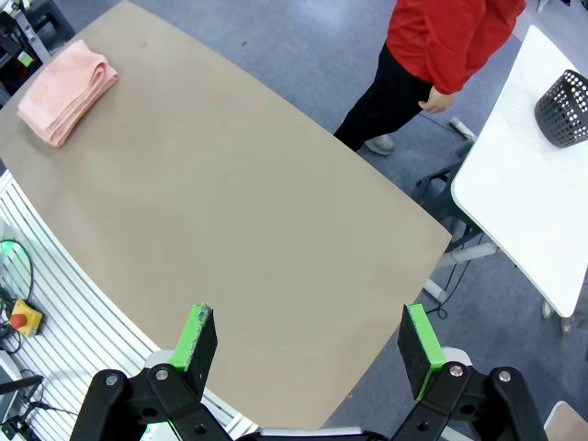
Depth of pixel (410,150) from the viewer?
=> 184.2cm
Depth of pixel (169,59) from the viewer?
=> 75.2cm
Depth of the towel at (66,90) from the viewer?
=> 66.6cm
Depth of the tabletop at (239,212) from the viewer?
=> 68.6cm
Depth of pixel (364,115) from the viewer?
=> 116.9cm
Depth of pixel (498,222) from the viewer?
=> 77.7cm
